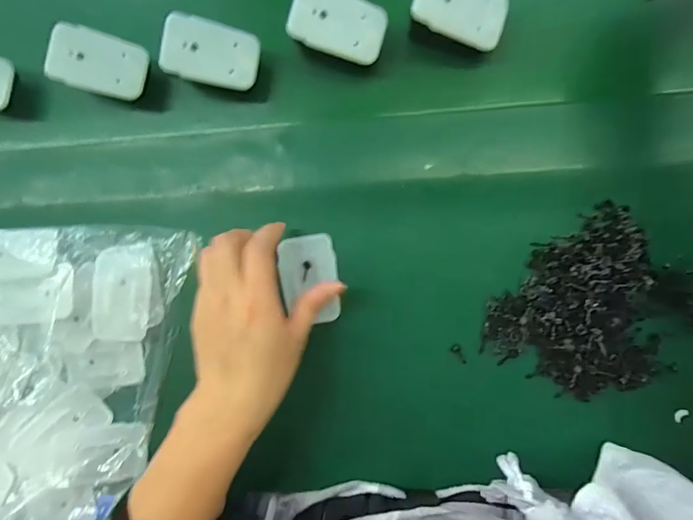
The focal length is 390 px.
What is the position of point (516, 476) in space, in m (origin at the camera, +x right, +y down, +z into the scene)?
(0.118, 0.150, 0.271)

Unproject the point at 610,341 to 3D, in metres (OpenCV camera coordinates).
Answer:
(0.201, 0.061, 0.296)

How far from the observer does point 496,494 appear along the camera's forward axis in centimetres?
29.4

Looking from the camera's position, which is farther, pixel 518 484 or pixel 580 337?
pixel 580 337

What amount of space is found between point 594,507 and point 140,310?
0.331 m

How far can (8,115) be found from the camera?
33.4 centimetres

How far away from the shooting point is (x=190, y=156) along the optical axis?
31.6 cm

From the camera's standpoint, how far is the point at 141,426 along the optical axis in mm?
317

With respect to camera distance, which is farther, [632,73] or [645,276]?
[632,73]

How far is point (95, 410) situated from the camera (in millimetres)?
321

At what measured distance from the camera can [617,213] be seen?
29.1 centimetres

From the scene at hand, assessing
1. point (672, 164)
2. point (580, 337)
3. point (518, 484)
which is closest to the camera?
point (518, 484)

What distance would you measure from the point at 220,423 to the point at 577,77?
44.0 cm

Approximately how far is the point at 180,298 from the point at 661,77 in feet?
1.511

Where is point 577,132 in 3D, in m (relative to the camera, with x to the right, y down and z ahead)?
(0.234, -0.129, 0.395)

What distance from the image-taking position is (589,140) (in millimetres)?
390

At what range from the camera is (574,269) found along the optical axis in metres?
0.292

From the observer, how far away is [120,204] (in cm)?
31.9

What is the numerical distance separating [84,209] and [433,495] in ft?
1.154

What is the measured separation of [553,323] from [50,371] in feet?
1.335

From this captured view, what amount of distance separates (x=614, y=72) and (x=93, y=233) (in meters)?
0.486

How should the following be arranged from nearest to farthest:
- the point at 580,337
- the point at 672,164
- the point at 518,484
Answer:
the point at 518,484, the point at 580,337, the point at 672,164

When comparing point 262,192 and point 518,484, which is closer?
point 518,484
